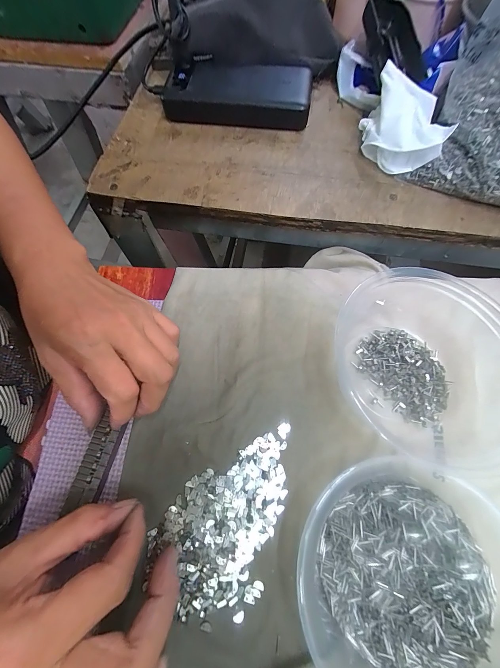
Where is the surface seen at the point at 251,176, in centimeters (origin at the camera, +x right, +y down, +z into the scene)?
(0.1, -15.5, 26.9)

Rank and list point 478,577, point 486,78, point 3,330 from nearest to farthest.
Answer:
point 478,577
point 3,330
point 486,78

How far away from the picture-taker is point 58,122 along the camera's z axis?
2.713 feet

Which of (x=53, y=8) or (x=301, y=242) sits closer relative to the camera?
(x=301, y=242)

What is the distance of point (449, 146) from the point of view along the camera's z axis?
0.24 meters

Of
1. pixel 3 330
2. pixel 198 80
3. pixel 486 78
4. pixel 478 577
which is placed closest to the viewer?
pixel 478 577

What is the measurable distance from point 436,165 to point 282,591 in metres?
0.35

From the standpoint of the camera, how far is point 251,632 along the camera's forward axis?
16.0 cm

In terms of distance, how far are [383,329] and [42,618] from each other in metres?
0.27

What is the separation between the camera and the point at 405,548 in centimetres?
16.0

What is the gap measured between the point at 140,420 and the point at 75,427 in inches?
1.99

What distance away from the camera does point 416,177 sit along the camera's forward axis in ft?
0.84

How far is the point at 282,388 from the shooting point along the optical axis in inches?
8.58

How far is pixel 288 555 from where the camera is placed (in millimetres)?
177

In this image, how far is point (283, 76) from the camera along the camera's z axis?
0.29 meters

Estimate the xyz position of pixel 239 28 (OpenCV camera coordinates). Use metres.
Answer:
(-0.011, -0.332, 0.296)

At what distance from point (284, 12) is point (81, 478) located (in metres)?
0.47

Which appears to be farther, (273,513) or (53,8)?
(53,8)

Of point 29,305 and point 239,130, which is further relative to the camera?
point 239,130

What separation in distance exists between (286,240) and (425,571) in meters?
0.29

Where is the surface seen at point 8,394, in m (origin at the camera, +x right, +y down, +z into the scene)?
(-0.190, 0.047, 0.214)

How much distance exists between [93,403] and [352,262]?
0.860 ft

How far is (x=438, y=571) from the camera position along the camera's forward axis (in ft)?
0.51
